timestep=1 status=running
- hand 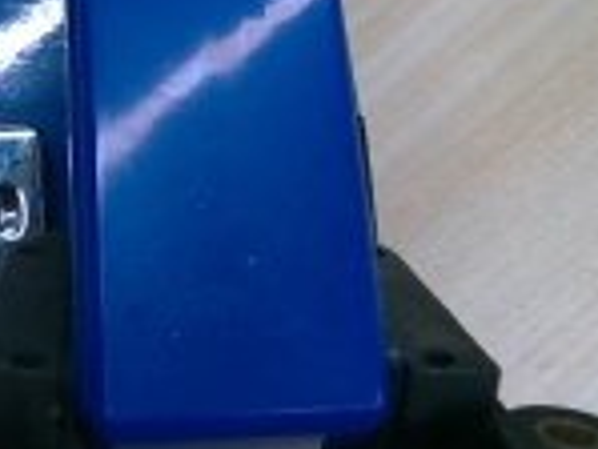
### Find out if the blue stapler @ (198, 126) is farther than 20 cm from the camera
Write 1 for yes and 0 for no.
0

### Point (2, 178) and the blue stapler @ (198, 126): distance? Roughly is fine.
4 cm.

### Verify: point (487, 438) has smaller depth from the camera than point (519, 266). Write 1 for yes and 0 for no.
1

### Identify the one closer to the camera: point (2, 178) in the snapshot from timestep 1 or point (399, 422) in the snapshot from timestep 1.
Point (399, 422) in the snapshot from timestep 1.

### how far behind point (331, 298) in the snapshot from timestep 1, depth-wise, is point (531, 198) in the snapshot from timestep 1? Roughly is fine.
7 cm.

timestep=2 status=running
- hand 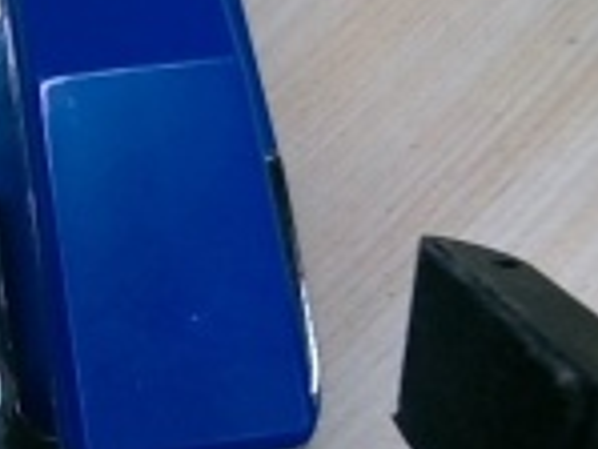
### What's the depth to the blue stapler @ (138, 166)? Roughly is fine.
10 cm.

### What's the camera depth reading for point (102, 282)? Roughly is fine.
10 cm.

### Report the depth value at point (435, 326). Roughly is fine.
10 cm.

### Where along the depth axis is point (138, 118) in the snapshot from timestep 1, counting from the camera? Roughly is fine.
8 cm.

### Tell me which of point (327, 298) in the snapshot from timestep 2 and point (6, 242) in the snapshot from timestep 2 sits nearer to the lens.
Point (6, 242) in the snapshot from timestep 2.

